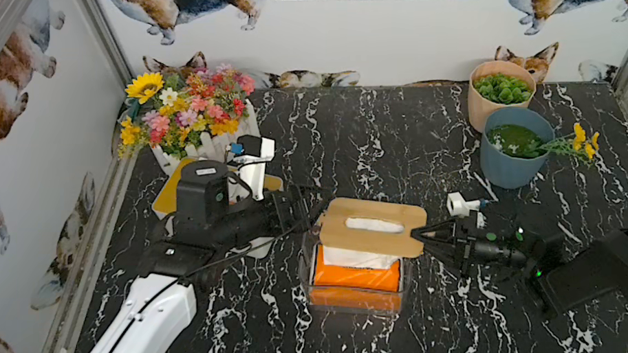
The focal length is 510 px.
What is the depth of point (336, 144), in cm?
113.7
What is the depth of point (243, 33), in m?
1.149
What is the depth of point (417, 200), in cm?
103.7
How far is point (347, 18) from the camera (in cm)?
113.0
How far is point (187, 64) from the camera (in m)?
1.219
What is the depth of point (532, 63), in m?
1.241
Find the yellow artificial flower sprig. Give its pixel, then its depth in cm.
(575, 144), 93.3 cm
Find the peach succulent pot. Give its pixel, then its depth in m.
(492, 85), 1.069 m
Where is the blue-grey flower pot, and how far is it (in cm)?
(512, 152), 103.1 cm
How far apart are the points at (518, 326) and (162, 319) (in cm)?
60.7
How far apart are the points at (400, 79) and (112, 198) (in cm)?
70.5
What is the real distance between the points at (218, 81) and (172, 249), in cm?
49.1
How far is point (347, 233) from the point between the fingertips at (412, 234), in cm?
10.6
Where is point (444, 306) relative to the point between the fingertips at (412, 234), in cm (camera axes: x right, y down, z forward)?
6.2, 13.7, 5.6
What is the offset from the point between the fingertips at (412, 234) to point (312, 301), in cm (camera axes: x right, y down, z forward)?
-16.8, 12.6, 4.7
